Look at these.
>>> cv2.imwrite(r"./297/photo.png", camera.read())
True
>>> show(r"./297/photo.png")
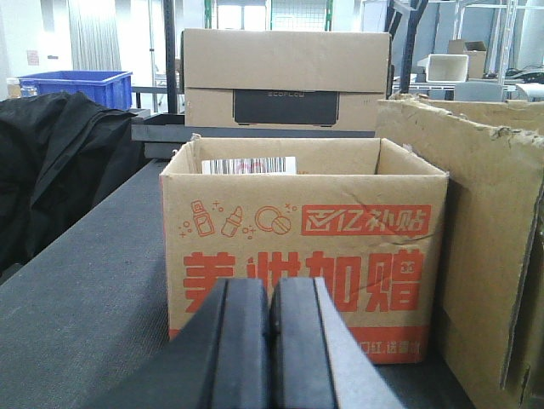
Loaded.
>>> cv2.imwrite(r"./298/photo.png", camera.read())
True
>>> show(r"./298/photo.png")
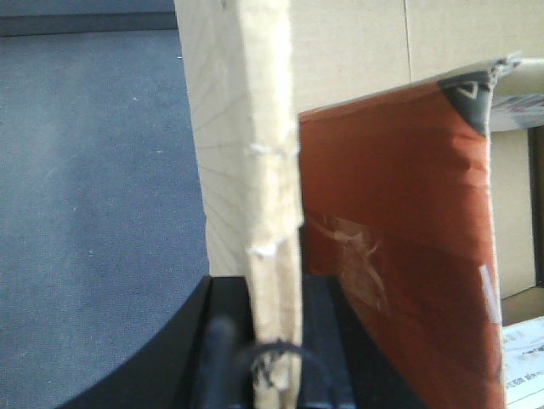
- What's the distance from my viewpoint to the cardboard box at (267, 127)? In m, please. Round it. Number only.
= 0.08
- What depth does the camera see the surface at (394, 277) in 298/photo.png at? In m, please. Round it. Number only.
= 0.15
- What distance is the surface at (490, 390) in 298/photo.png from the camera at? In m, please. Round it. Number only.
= 0.11
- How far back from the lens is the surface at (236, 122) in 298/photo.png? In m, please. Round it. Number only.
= 0.09
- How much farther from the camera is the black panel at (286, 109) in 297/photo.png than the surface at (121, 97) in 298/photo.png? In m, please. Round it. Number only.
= 0.24
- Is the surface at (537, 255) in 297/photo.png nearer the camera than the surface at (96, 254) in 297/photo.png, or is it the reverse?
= surface at (537, 255) in 297/photo.png
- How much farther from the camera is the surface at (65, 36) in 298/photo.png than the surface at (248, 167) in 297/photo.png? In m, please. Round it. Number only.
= 0.32
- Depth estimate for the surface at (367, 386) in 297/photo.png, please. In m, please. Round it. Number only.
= 0.07
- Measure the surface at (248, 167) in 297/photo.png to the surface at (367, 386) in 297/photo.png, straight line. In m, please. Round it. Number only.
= 0.35
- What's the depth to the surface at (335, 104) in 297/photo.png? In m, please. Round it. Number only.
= 0.95
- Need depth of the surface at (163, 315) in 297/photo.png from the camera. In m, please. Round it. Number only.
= 0.38
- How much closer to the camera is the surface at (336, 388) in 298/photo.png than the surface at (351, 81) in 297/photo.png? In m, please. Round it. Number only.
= 0.87
